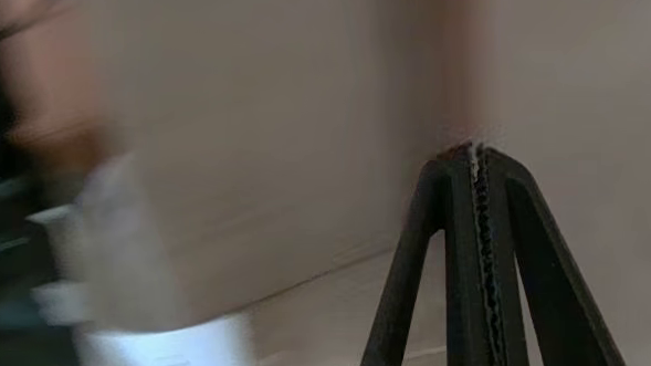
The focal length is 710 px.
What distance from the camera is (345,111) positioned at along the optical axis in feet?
3.694

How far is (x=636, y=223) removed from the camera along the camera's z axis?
2.141 feet

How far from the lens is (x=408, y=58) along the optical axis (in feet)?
3.645

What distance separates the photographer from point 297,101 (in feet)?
3.499

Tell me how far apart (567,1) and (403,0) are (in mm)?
460

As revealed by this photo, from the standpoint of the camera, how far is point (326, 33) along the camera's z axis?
1038 mm

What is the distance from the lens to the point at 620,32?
56.5 cm

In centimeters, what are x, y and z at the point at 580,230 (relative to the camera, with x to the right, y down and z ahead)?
(28.6, 5.2, 76.7)

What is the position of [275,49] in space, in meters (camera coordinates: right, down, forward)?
(-0.064, -0.183, 0.997)

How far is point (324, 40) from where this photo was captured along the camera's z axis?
3.419ft

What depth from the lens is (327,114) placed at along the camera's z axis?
111.1 centimetres

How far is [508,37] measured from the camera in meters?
0.745

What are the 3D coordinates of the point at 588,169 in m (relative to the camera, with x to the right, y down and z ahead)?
(0.269, -0.014, 0.700)
